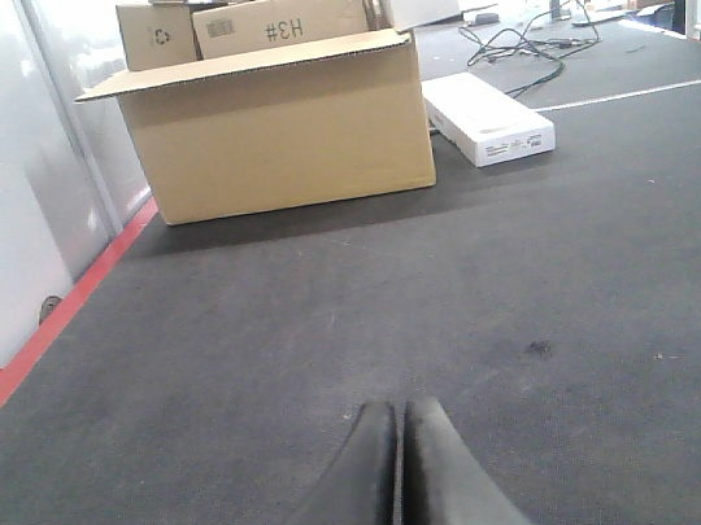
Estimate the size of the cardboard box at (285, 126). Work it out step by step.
True size ≈ 44.0 cm
Endpoints: (137, 149), (423, 105)
Size in the image = sqrt((423 - 137)^2 + (149 - 105)^2) = 289 px
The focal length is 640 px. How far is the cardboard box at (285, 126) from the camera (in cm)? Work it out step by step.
Depth = focal length * true size / size in the image = 640 * 44.0 / 289 = 97.4 cm
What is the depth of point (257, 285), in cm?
81.5
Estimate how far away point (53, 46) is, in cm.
105.9
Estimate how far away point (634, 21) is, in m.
2.04
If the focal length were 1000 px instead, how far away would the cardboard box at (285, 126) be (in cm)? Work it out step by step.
Depth = focal length * true size / size in the image = 1000 * 44.0 / 289 = 152.2 cm
